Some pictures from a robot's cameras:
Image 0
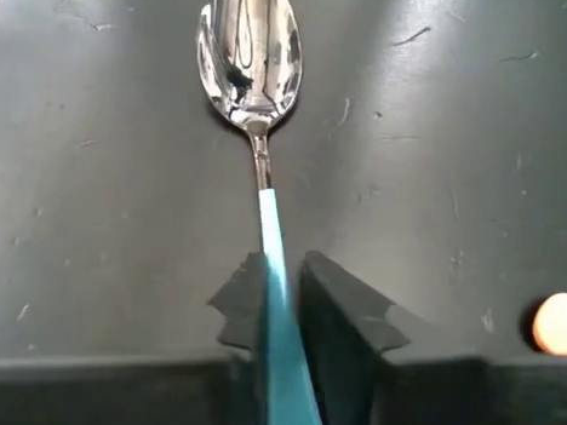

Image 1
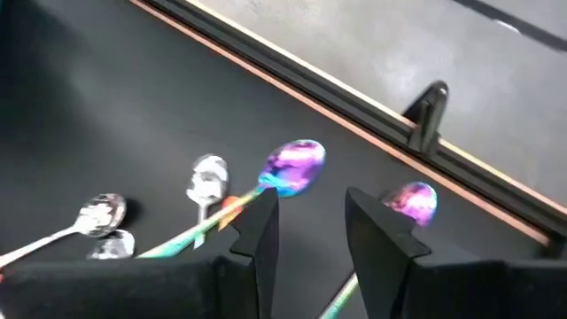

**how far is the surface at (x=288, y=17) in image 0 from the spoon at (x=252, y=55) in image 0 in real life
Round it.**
2 cm

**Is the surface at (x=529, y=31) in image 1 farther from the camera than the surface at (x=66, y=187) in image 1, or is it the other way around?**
the surface at (x=529, y=31) in image 1

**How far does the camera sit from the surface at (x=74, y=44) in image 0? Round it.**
14 cm

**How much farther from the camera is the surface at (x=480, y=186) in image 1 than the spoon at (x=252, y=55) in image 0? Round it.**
15 cm

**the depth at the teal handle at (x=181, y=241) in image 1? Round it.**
26 cm

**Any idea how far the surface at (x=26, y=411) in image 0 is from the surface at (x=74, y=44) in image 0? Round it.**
14 cm

